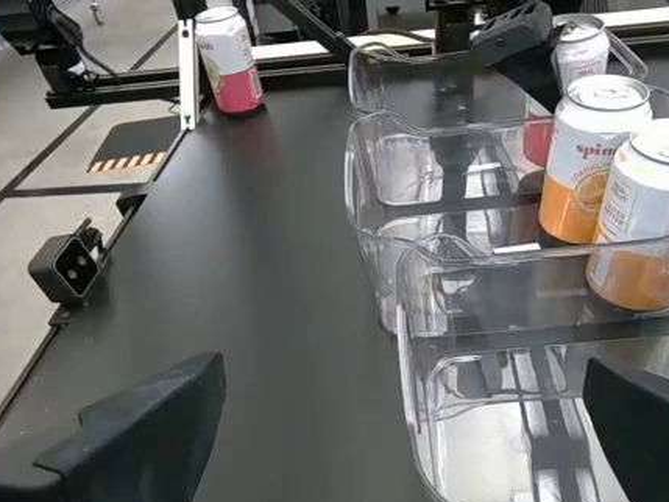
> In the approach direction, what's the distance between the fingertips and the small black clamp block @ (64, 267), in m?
0.317
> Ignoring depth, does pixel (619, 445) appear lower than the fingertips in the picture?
yes
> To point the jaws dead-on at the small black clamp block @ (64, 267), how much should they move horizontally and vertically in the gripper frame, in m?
left by 0.266, then down by 0.085
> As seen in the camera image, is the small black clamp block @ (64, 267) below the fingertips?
no
